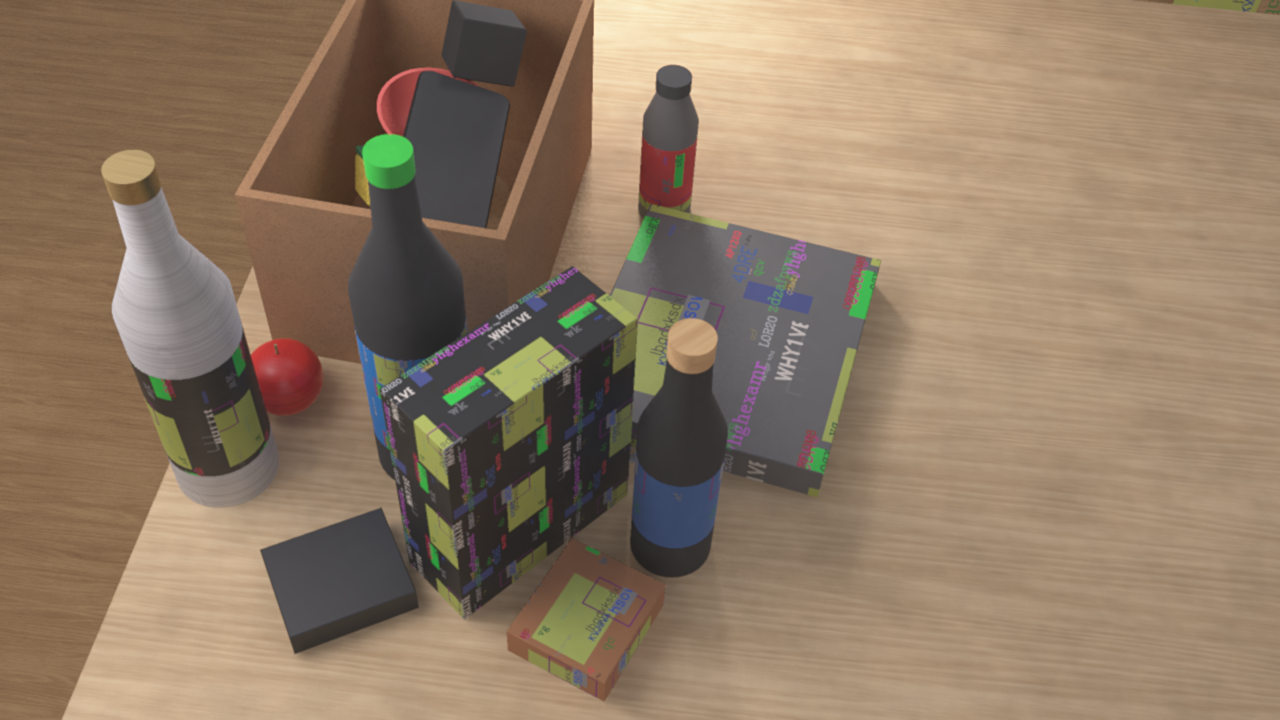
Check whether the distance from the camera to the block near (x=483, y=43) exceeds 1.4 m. no
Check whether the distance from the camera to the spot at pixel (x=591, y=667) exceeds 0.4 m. yes
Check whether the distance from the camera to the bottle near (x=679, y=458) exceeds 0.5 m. yes
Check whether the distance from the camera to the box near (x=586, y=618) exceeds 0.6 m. yes
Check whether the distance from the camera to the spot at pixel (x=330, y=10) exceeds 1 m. yes
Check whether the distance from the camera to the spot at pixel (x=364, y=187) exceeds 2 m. no
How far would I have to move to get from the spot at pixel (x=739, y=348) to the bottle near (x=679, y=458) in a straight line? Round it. 0.23 m
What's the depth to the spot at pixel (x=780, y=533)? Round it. 0.99 m
